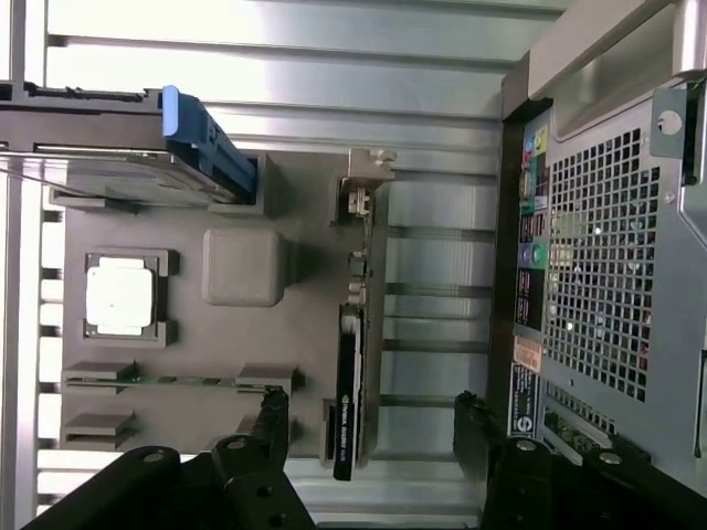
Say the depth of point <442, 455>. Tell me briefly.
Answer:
12.4 in.
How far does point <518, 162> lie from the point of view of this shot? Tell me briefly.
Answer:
The camera is 11.3 in from point <518, 162>.
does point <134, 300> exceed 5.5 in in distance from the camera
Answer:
Yes.
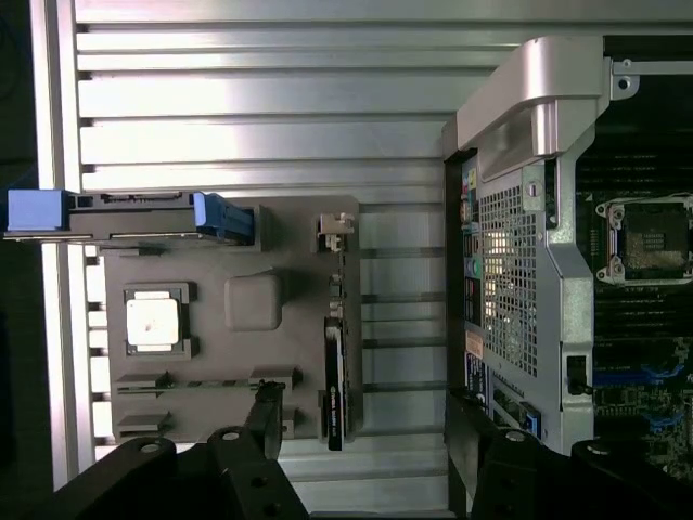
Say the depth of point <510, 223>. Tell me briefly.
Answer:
10.6 in.
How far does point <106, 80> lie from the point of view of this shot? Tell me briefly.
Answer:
The camera is 14.5 in from point <106, 80>.
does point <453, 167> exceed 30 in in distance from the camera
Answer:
No.
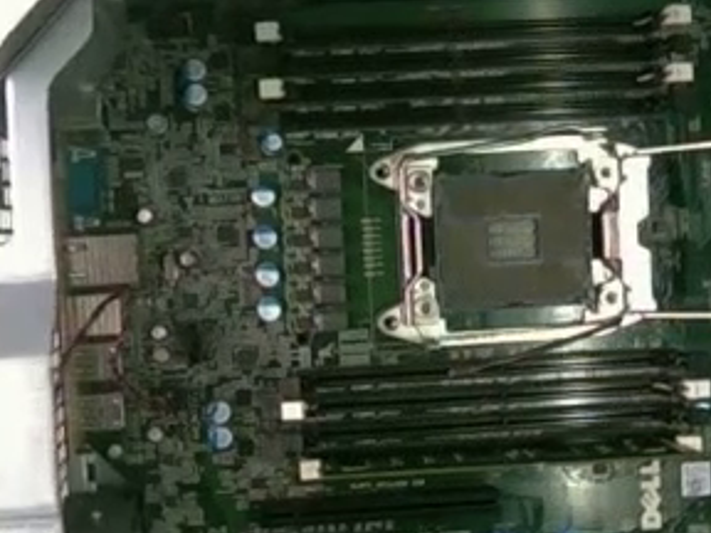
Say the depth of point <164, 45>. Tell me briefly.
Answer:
13.8 in.
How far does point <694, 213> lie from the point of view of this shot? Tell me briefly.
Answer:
The camera is 15.1 in from point <694, 213>.
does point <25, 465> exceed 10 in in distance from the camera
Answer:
No.
